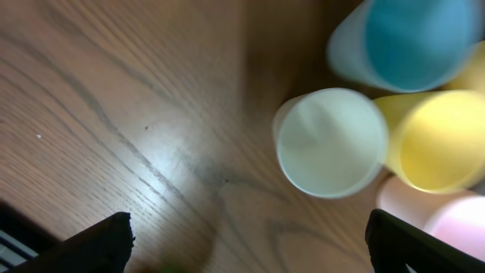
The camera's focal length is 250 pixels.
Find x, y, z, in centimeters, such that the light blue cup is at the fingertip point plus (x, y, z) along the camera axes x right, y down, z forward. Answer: [12.6, -10.9, 9.7]
